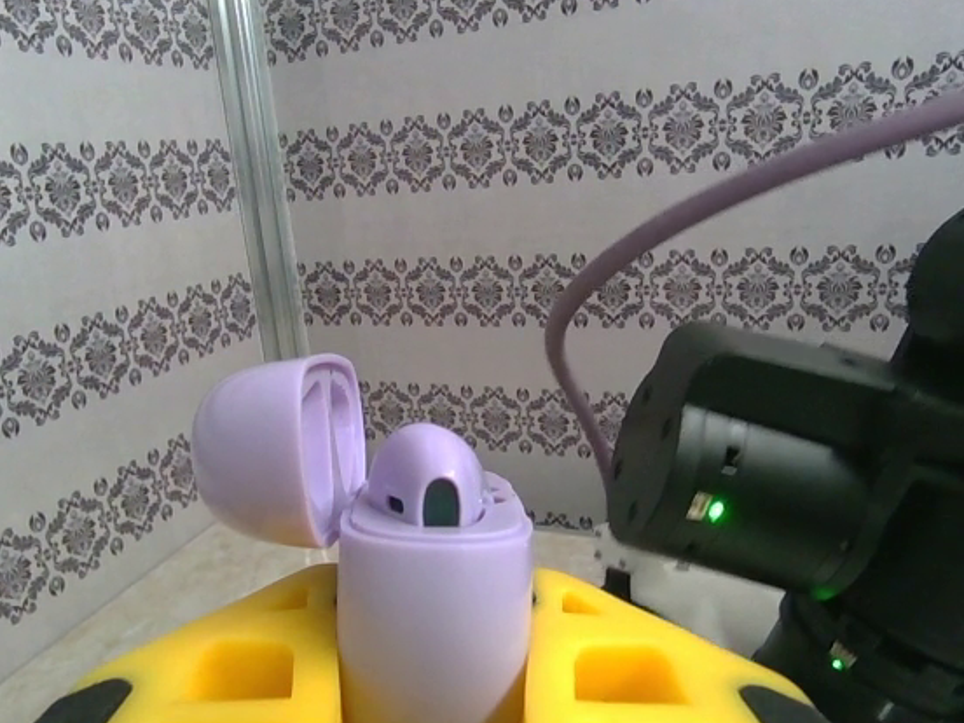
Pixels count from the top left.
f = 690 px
Q1. I'd like to know the width of the lid located at column 278, row 440.
A1. Around 2.3 cm across.

Q2. Along the viewing direction, how far away is the lid located at column 278, row 440?
A2. It's about 7.9 cm away.

